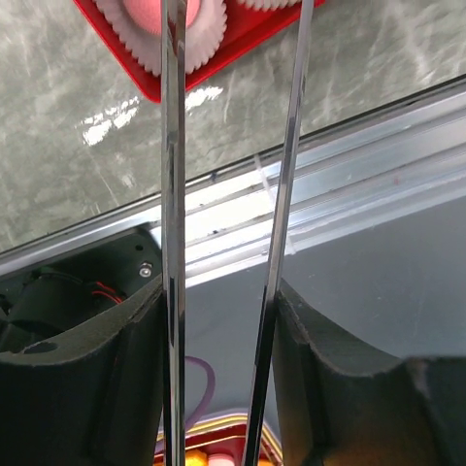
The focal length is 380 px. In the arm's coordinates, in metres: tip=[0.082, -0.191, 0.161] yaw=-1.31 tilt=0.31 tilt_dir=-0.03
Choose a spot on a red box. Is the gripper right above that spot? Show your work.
Red box: at (249, 26)
Where the gripper would land: (213, 142)
Error right in the picture ≈ 0.024 m
Error up in the picture ≈ 0.077 m
Picture right, in the arm's axes = (cos(yaw), sin(yaw)) = (cos(-1.31), sin(-1.31)) = (0.258, -0.966)
Picture up, in the arm's axes = (-sin(yaw), cos(yaw)) = (0.966, 0.258)
Move = error right · picture right + error up · picture up = 0.024 · (0.258, -0.966) + 0.077 · (0.966, 0.258) = (0.081, -0.003) m
Goal = tip + move = (0.082, -0.191) + (0.081, -0.003) = (0.163, -0.194) m
Distance to move = √(0.081² + (-0.003)²) = 0.081 m
Lined up (within 0.02 m)? 0.081 ≥ 0.02, so no
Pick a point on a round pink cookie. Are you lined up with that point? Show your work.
Round pink cookie: at (139, 14)
Where the gripper would land: (213, 142)
Error right in the picture ≈ -0.041 m
Error up in the picture ≈ 0.083 m
Picture right, in the arm's axes = (cos(yaw), sin(yaw)) = (cos(-1.31), sin(-1.31)) = (0.258, -0.966)
Picture up, in the arm's axes = (-sin(yaw), cos(yaw)) = (0.966, 0.258)
Move = error right · picture right + error up · picture up = -0.041 · (0.258, -0.966) + 0.083 · (0.966, 0.258) = (0.070, 0.061) m
Goal = tip + move = (0.082, -0.191) + (0.070, 0.061) = (0.152, -0.130) m
Distance to move = √(0.070² + 0.061²) = 0.093 m
Lined up (within 0.02 m)? 0.093 ≥ 0.02, so no
